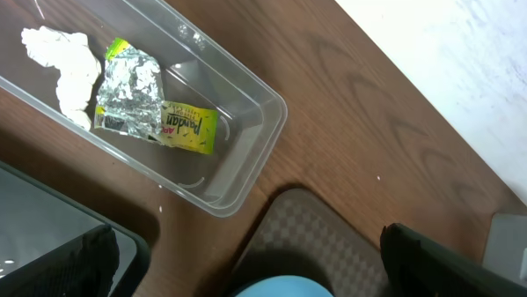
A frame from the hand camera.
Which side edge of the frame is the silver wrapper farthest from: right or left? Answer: right
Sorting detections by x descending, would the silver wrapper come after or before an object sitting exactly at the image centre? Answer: after
